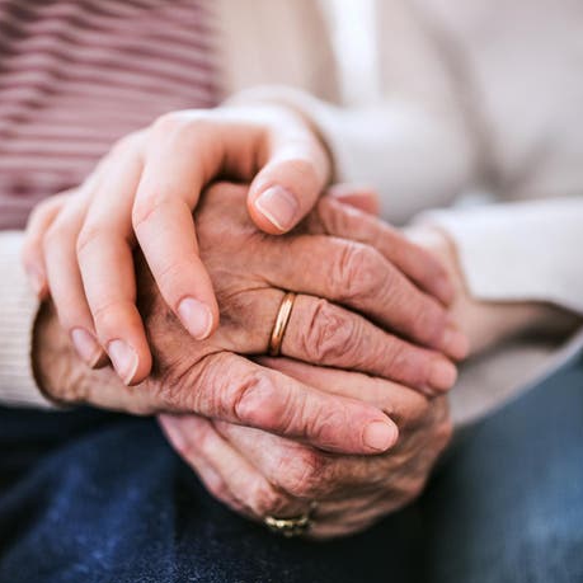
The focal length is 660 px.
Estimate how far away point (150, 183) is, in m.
0.208
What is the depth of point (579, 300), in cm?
28.2
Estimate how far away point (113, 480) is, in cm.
24.9
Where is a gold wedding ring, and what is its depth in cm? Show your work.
Position in the image: (281, 324)
Edges: (272, 355), (290, 292)
Span in the image = sqrt((290 - 272)**2 + (355 - 292)**2) = 66 px
Actual span ~ 2.1 cm
Distance from the camera = focal length * actual span / span in the image = 660 * 2.1 / 66 = 21.0 cm
